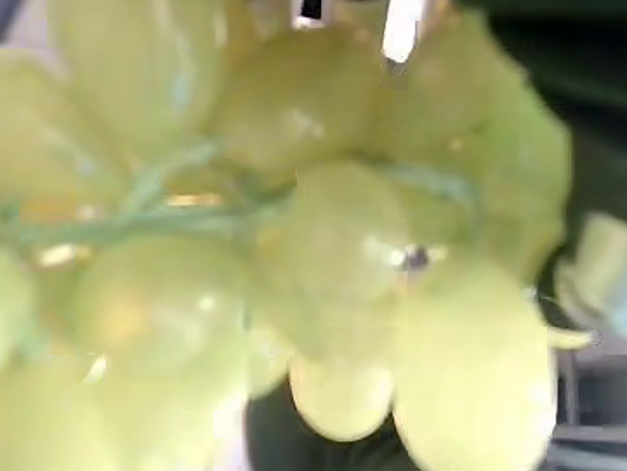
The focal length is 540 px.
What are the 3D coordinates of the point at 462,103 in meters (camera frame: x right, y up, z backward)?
(0.025, 0.023, -0.092)

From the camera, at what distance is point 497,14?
60mm

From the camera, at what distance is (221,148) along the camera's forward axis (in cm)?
8.5

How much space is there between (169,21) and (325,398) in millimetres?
91

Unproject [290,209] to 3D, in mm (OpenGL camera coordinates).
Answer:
(-4, 4, -88)

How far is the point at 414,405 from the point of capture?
3.87 inches

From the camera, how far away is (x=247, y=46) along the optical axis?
0.087 meters

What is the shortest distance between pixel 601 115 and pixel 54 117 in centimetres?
6.9

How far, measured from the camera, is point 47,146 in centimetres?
7.6

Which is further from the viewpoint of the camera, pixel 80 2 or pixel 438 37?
pixel 438 37

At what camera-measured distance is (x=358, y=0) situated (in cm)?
10.2

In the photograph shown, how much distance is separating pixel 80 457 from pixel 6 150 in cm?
4.5

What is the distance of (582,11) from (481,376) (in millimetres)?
59

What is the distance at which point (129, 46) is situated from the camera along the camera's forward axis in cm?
7.2

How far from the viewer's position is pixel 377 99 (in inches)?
3.62

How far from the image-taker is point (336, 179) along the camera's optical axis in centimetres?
8.7

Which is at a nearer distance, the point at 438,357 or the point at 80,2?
the point at 80,2

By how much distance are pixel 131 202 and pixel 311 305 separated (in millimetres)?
34

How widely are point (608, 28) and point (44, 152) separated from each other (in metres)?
0.070

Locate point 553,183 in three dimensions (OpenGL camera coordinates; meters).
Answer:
(0.038, 0.008, -0.087)
